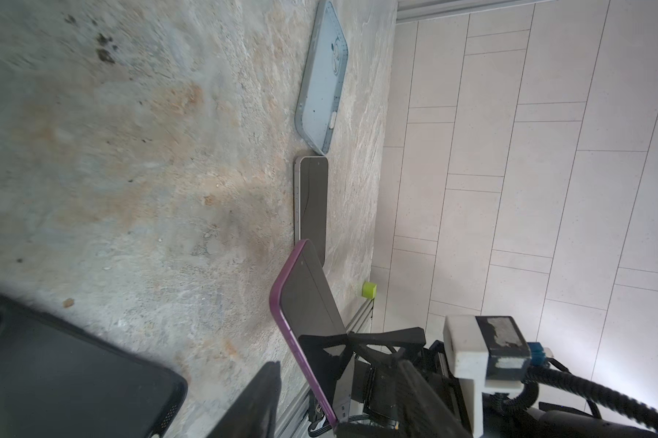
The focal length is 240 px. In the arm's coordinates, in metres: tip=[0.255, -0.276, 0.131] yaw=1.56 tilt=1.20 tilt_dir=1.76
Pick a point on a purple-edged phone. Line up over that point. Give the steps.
Purple-edged phone: at (303, 306)
Spot straight below the gripper: (130, 307)
Error right in the picture ≈ 0.062 m
Error up in the picture ≈ -0.018 m
Picture right, in the arm's axes = (cos(yaw), sin(yaw)) = (cos(1.56), sin(1.56)) = (0.011, 1.000)
Picture up, in the arm's axes = (-sin(yaw), cos(yaw)) = (-1.000, 0.011)
Move = error right · picture right + error up · picture up = 0.062 · (0.011, 1.000) + (-0.018) · (-1.000, 0.011) = (0.019, 0.062) m
Goal = tip + move = (0.255, -0.276) + (0.019, 0.062) = (0.274, -0.214) m
Distance to move = √(0.019² + 0.062²) = 0.065 m
Lined up to begin with (within 0.02 m)? 0.065 ≥ 0.02, so no
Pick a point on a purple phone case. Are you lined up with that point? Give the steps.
Purple phone case: at (274, 300)
Spot straight below the gripper: (130, 307)
Error right in the picture ≈ 0.035 m
Error up in the picture ≈ 0.000 m
Picture right, in the arm's axes = (cos(yaw), sin(yaw)) = (cos(1.56), sin(1.56)) = (0.011, 1.000)
Picture up, in the arm's axes = (-sin(yaw), cos(yaw)) = (-1.000, 0.011)
Move = error right · picture right + error up · picture up = 0.035 · (0.011, 1.000) + 0.000 · (-1.000, 0.011) = (0.000, 0.035) m
Goal = tip + move = (0.255, -0.276) + (0.000, 0.035) = (0.255, -0.241) m
Distance to move = √(0.000² + 0.035²) = 0.035 m
Lined up (within 0.02 m)? 0.035 ≥ 0.02, so no
